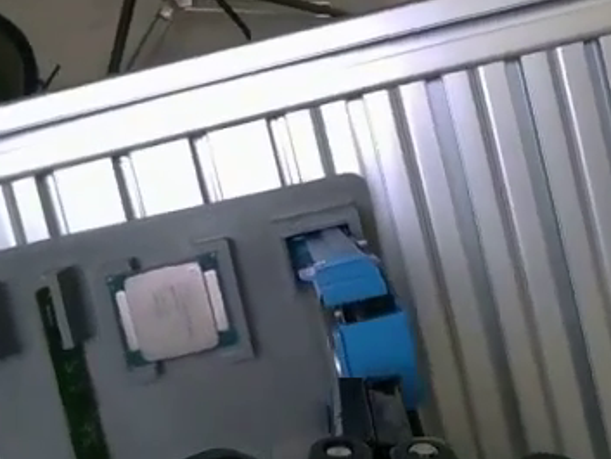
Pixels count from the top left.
Q: how far apart the surface at x=277, y=205 and the disk seen at x=350, y=297
Report lengths in centimetres. Return JSON.
A: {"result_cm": 15.8}
Q: Is the disk seen at x=350, y=297 at less than 12 cm from the camera? Return JSON.
A: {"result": false}
Q: What's the straight distance from the surface at x=539, y=99 over to the surface at x=319, y=181 in centimetres? Return JSON.
A: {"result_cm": 11.6}
Q: So how far away from us is the surface at x=539, y=99 in this picture in centimetres? Return JSON.
A: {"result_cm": 33.1}
Q: Please determine how far apart the surface at x=293, y=186 and the surface at x=544, y=56 are. Report lengths in centimetres. Return JSON.
A: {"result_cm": 14.0}
Q: Estimate the camera's range to the surface at x=591, y=343. Report lengths in centimetres. Return JSON.
A: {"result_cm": 34.3}
Q: How far does the surface at x=544, y=56 lie from the point of view of this shot in centimetres? Return JSON.
A: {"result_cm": 32.9}
Q: how far is it the surface at x=298, y=345 to the surface at x=591, y=343
Report lengths in centimetres. Return JSON.
A: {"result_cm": 14.7}
